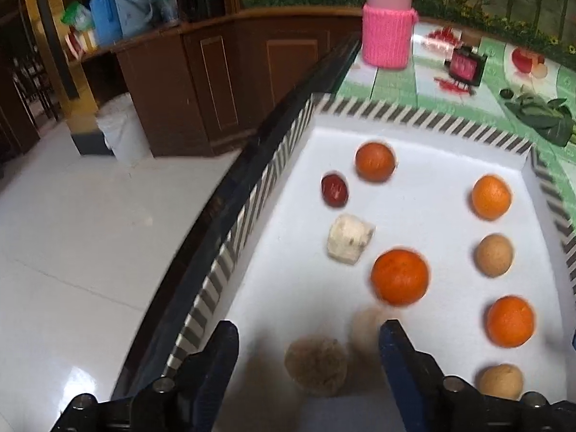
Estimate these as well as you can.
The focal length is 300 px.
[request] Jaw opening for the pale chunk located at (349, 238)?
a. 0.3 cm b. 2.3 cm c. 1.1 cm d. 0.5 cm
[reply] b
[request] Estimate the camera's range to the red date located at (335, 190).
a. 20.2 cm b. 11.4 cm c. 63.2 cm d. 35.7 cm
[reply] a
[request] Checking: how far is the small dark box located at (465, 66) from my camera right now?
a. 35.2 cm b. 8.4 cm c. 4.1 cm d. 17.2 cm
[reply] a
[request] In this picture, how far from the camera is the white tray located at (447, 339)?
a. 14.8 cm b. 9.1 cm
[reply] a
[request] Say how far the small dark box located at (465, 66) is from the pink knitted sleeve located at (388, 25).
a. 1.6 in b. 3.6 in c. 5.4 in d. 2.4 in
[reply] c
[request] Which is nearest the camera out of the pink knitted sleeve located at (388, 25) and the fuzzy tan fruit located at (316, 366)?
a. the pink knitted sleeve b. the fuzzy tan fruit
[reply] b
